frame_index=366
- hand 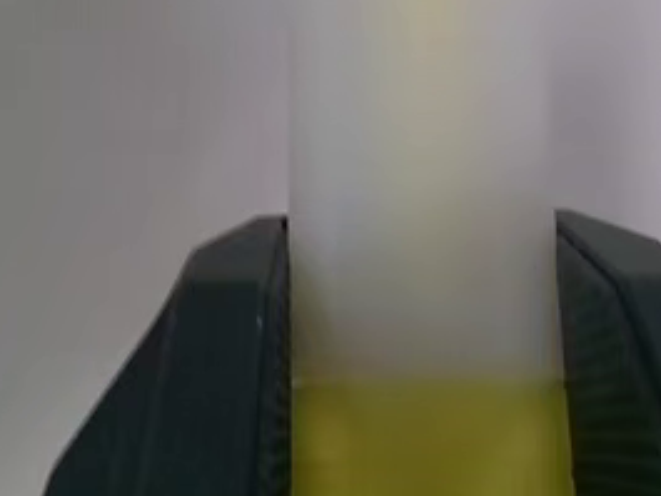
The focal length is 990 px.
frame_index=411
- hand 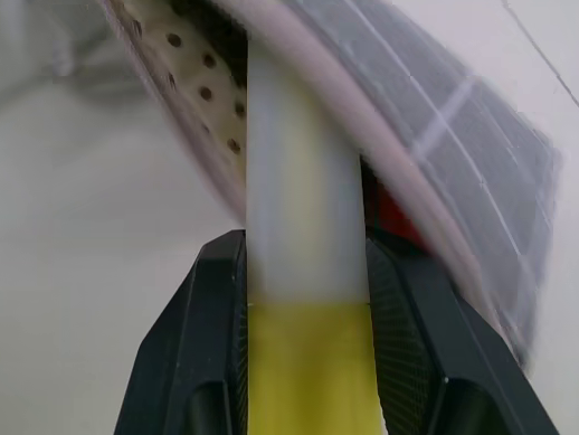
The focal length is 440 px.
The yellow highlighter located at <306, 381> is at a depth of 8.4 cm.
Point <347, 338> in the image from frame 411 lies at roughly 8.5 cm from the camera.
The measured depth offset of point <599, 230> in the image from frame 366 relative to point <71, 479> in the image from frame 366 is 2.0 cm.
